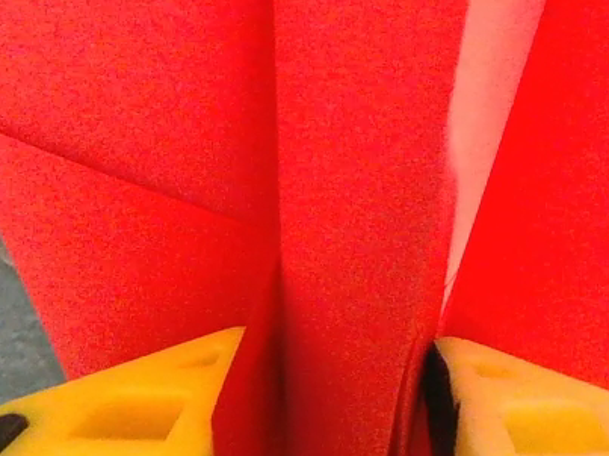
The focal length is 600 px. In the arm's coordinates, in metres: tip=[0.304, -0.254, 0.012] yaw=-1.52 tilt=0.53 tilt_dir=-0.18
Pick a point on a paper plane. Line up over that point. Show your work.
Paper plane: at (375, 91)
Where the gripper would land: (344, 372)
Gap right in the picture ≈ 0.002 m
Gap up in the picture ≈ 0.042 m
Picture right, in the arm's axes = (cos(yaw), sin(yaw)) = (cos(-1.52), sin(-1.52)) = (0.051, -0.999)
Picture up, in the arm's axes = (-sin(yaw), cos(yaw)) = (0.999, 0.051)
Move = gap right · picture right + gap up · picture up = 0.002 · (0.051, -0.999) + 0.042 · (0.999, 0.051) = (0.042, 0.000) m
Goal = tip + move = (0.304, -0.254) + (0.042, 0.000) = (0.346, -0.254) m
Length of the move = √(0.042² + 0.000²) = 0.042 m
Lined up before moving (within 0.02 m)? 0.042 ≥ 0.02, so no
